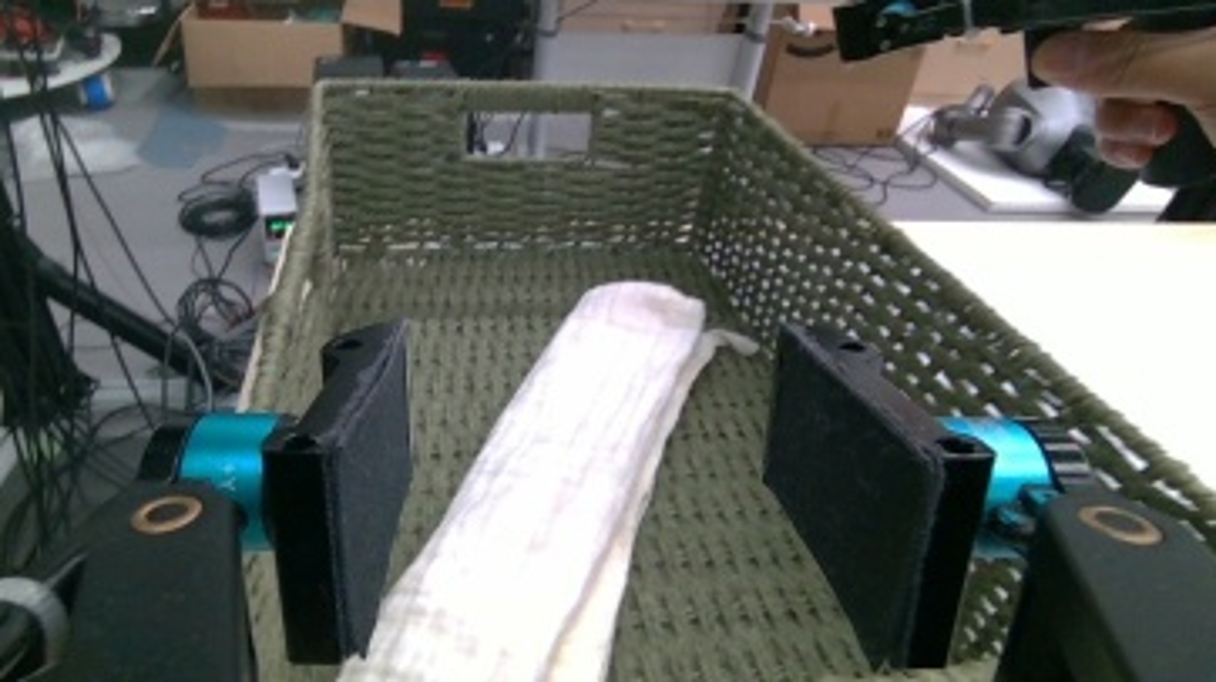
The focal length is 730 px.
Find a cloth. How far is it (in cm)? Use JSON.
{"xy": [599, 394], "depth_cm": 36.2}
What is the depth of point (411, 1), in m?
2.68
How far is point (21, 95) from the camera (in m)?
2.18
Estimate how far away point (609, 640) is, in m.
0.27
